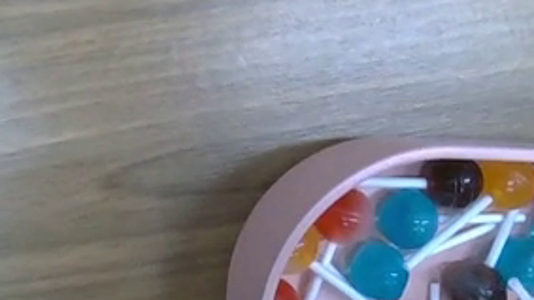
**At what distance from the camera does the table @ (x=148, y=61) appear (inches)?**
The depth is 6.9 inches.

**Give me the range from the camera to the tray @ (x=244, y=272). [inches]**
6.8 inches, roughly.

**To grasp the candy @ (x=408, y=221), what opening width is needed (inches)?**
Around 0.5 inches, I'd say.

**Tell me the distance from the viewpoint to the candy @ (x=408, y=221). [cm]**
The camera is 17.8 centimetres from the candy @ (x=408, y=221).

